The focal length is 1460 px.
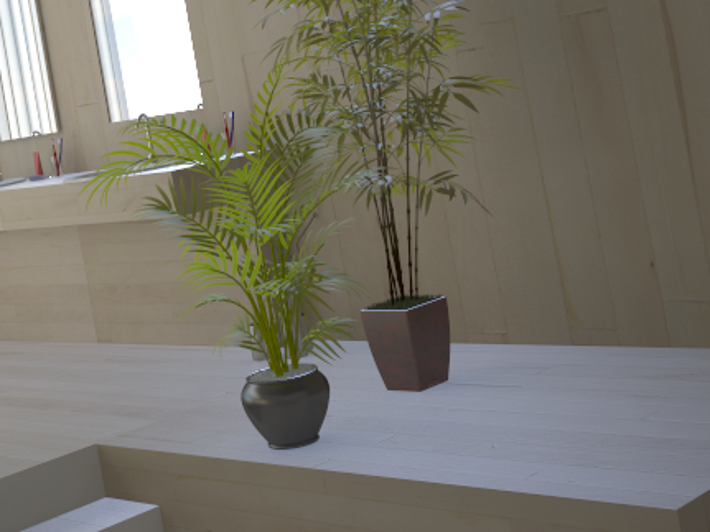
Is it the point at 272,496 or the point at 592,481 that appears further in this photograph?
the point at 272,496

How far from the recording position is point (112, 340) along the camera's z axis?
261 inches

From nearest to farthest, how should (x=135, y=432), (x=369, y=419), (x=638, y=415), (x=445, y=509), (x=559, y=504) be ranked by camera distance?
(x=559, y=504)
(x=445, y=509)
(x=638, y=415)
(x=369, y=419)
(x=135, y=432)

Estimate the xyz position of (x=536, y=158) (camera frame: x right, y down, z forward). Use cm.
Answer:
(61, -36, 501)

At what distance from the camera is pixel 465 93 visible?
5.15 meters

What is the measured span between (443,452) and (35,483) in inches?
52.6

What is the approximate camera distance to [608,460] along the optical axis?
3.73 m

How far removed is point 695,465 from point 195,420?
1803mm

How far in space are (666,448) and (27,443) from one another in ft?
7.08

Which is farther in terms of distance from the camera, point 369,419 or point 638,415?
point 369,419

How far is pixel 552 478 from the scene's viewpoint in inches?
144

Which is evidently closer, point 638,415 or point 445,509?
point 445,509

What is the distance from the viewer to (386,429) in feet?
14.3

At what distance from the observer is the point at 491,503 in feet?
12.0

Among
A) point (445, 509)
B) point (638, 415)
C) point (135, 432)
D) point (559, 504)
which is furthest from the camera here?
point (135, 432)

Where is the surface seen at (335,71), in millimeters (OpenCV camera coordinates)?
(-72, -735, 5533)

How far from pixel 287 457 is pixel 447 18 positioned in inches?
63.8

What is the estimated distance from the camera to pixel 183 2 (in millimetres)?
6031

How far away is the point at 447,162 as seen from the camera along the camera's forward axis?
17.3 ft

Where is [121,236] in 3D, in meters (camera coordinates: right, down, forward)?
(-1.03, -0.13, 6.42)

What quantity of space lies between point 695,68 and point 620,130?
0.34 m

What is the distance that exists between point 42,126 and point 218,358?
1705 mm

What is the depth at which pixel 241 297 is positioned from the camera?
5.96 m
